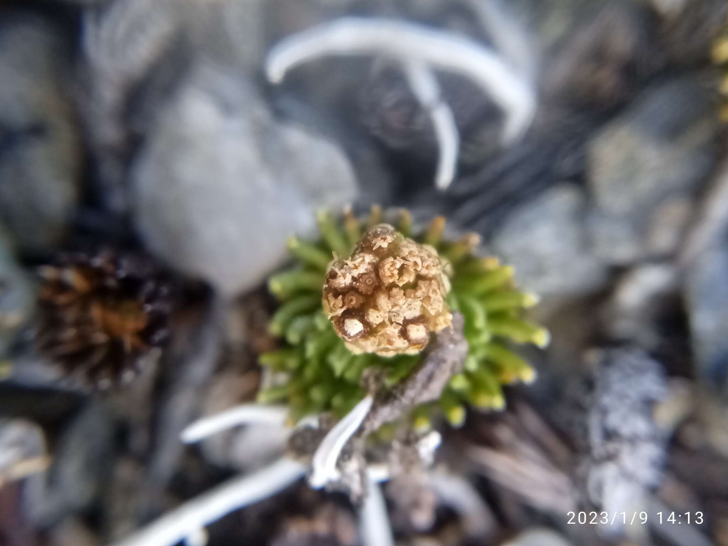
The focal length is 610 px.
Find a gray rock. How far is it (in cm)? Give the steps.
Position in the image: (230, 181)
Edge pixels: (143, 150), (339, 205)
Apparent size = √((339 − 143)² + (205 − 150)²) = 204 px
Actual size ≈ 1.5 cm
Depth = focal length × actual size ÷ apparent size = 610 × 1.5 ÷ 204 = 4.5 cm
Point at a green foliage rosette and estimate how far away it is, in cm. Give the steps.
Position in the image: (341, 370)
Edge pixels: (269, 330), (540, 326)
Apparent size = √((540 − 269)² + (330 − 326)²) = 271 px
Actual size ≈ 1.7 cm
Depth = focal length × actual size ÷ apparent size = 610 × 1.7 ÷ 271 = 3.8 cm
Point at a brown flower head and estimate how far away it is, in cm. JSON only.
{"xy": [101, 315], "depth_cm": 4.1}
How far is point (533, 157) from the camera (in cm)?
4.6
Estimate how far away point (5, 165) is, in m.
0.04
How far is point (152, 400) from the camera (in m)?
0.04
